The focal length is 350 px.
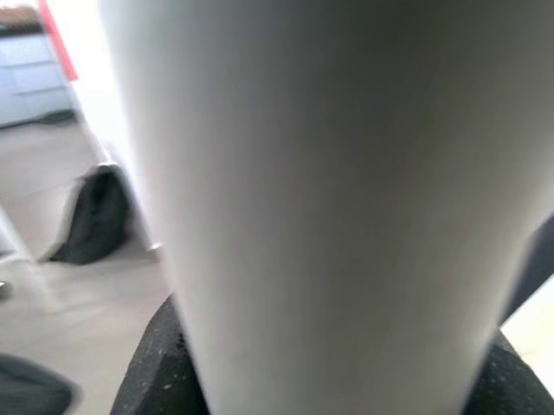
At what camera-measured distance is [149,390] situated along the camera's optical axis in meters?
0.061

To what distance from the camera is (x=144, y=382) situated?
0.062 meters

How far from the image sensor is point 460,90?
42 millimetres

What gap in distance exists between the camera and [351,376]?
0.062m

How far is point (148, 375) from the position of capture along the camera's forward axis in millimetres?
63

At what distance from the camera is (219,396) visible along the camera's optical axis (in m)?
0.066

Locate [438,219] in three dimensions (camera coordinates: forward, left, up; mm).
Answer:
(49, -22, -2)

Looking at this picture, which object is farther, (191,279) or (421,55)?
(191,279)

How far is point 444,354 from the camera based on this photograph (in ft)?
0.205

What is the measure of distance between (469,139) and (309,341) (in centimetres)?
3.8

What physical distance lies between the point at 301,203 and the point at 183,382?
0.042m

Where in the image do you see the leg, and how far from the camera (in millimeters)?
(329, 191), 45 millimeters

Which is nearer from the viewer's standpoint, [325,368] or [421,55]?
[421,55]

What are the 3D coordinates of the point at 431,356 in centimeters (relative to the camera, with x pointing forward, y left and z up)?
(6.2, -2.7, -2.7)

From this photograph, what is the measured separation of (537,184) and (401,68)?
0.099 feet

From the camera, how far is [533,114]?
1.83 inches
